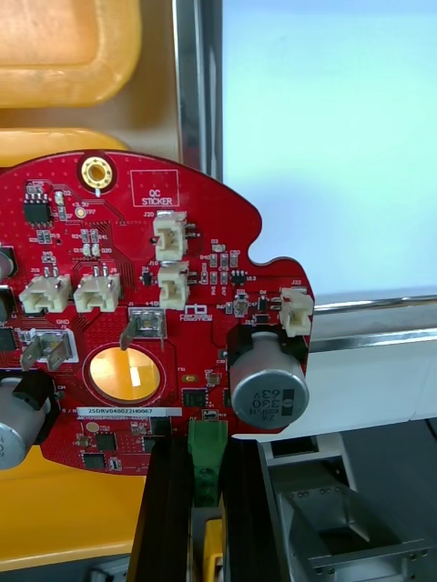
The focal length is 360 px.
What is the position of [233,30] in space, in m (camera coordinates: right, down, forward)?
(0.013, -0.138, 0.194)

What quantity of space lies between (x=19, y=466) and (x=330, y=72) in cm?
38.4

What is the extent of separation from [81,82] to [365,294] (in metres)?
0.241

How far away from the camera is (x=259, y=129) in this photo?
0.218 metres

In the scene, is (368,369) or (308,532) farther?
(308,532)

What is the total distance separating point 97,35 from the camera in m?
0.136

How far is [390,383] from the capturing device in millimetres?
335

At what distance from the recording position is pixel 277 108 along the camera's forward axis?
0.703ft

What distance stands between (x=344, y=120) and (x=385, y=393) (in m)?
0.253

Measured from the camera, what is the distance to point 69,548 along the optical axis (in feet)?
0.913

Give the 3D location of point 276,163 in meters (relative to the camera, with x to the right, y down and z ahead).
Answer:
(0.042, -0.076, 0.228)

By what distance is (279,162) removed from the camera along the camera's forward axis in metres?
0.228

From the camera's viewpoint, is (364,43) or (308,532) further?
(308,532)

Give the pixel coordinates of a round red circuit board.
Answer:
[154,299]

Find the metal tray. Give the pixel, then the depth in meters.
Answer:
(195, 91), 0.180 meters

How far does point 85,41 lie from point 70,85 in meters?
0.070

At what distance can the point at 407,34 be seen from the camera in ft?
0.679

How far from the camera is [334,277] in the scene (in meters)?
0.271

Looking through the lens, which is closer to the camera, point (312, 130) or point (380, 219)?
point (312, 130)
